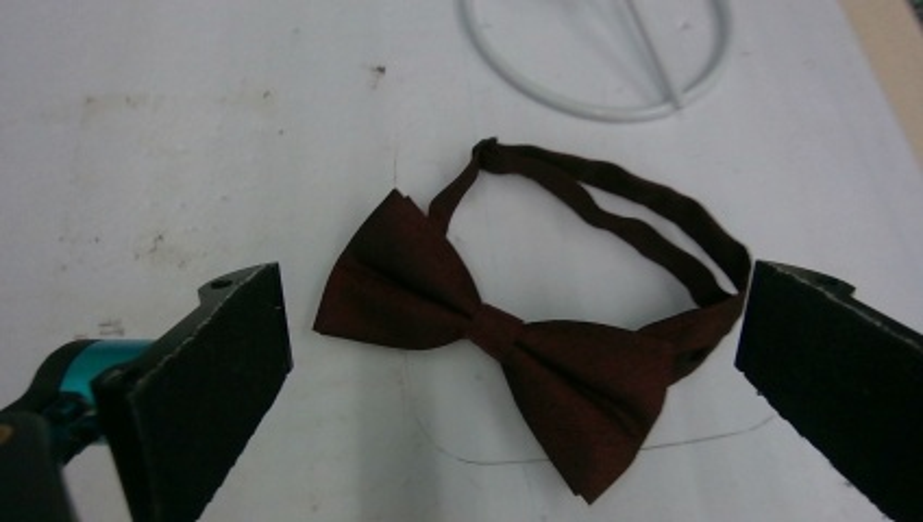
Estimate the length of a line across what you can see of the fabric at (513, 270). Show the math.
Physical size ≈ 12.2 cm
Endpoints: (392, 194), (681, 376)
Size in pixels = √((681 - 392)² + (376 - 194)²) = 342 px
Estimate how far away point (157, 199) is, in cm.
18.1
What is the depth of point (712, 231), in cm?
19.2
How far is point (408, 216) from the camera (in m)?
0.166
